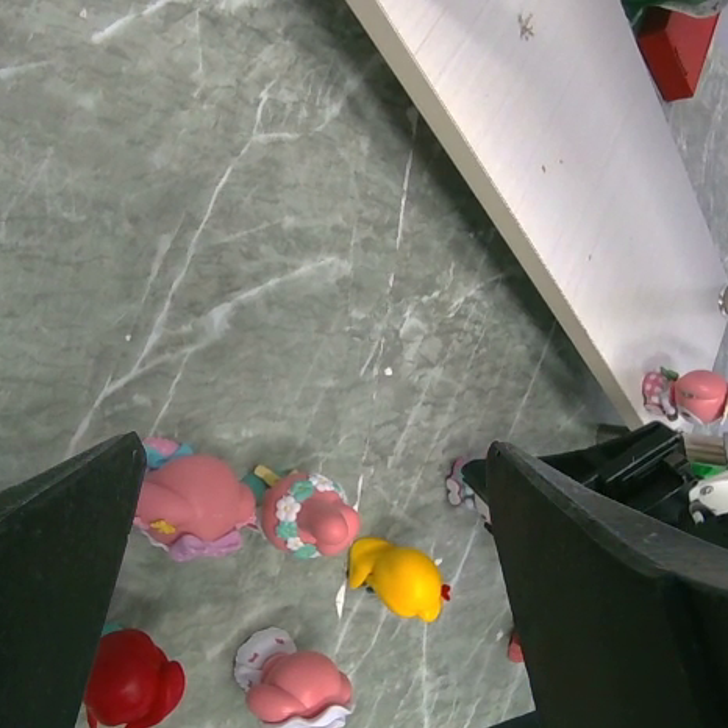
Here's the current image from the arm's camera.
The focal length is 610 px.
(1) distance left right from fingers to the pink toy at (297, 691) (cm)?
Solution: left by 1.2 centimeters
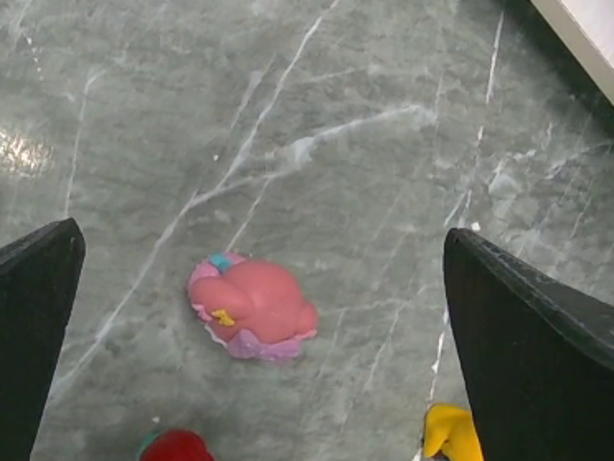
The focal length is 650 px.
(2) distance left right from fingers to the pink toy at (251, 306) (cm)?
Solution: left by 0.8 centimeters
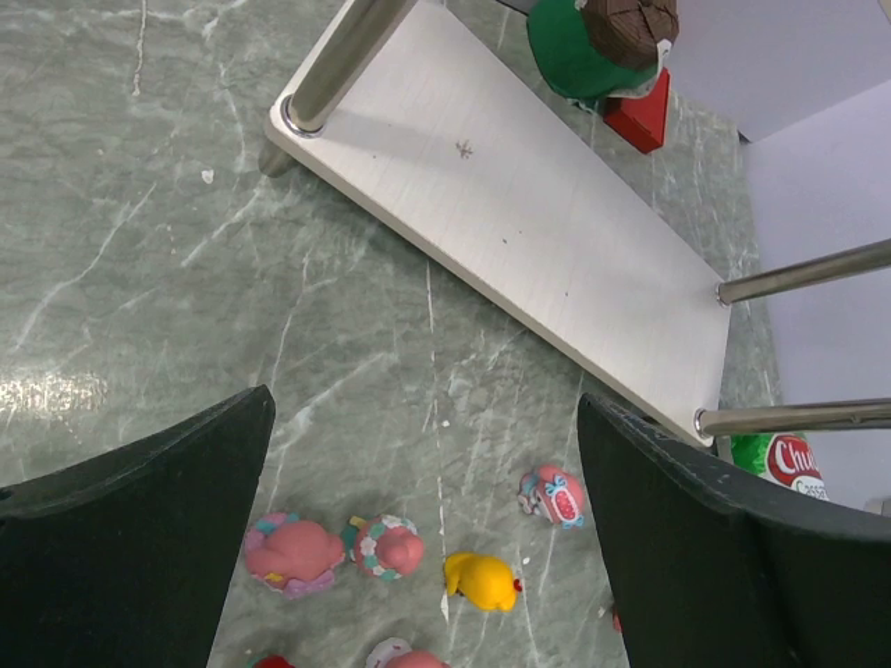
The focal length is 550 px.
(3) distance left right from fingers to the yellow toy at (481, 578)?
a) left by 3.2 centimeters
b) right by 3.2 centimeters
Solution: b) right by 3.2 centimeters
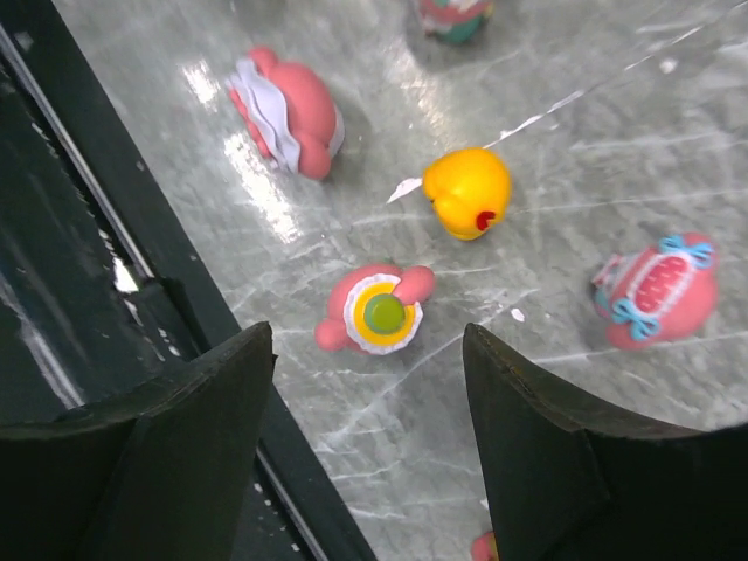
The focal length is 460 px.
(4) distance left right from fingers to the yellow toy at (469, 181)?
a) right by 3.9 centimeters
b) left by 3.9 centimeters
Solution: a) right by 3.9 centimeters
